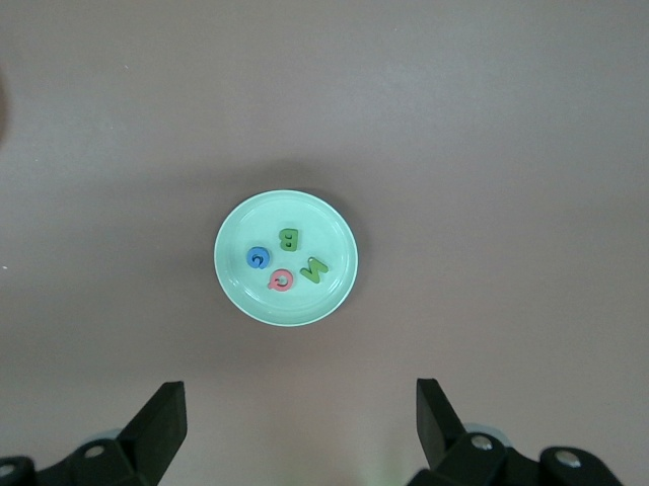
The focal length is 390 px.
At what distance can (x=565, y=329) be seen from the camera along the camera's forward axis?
58.4 centimetres

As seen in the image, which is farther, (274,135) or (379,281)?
(379,281)

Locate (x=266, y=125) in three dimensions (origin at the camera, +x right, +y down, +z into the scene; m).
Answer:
(-0.080, -0.158, 0.519)

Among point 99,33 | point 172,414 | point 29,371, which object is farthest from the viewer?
point 29,371

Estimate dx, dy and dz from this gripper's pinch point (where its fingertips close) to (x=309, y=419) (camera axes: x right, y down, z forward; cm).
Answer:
(-1.7, 22.8, 47.7)

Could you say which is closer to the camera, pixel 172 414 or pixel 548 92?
pixel 172 414

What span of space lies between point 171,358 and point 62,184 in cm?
30.3

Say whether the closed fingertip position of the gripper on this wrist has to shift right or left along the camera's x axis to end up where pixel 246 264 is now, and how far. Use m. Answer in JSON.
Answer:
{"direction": "left", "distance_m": 0.104}

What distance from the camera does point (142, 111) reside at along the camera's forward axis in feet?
1.701

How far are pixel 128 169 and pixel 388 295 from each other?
40.9 cm

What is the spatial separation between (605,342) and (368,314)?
36.3cm

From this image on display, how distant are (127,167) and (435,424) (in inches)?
21.47

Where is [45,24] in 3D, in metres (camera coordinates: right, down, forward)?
(-0.357, -0.279, 0.494)

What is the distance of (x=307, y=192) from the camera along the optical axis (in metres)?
0.541

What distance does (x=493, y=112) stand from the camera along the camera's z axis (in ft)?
1.660

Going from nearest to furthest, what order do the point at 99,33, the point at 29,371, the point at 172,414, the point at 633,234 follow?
the point at 172,414 → the point at 99,33 → the point at 633,234 → the point at 29,371

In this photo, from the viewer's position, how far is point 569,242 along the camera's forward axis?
54.9 centimetres

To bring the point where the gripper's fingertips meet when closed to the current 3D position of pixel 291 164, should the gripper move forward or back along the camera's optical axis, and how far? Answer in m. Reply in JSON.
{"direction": "forward", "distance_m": 0.367}

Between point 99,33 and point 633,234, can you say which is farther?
point 633,234

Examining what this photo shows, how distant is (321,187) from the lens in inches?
21.19

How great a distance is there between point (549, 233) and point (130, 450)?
0.574 m

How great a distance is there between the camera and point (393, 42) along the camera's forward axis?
48.7 cm

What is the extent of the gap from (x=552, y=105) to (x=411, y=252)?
0.262 meters

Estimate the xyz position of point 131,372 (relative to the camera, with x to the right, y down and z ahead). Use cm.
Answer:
(-31.5, 20.6, 62.7)

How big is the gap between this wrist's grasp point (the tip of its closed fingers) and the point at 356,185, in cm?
40.1

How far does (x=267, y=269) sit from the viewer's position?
568 millimetres

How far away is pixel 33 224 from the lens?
56.5 centimetres
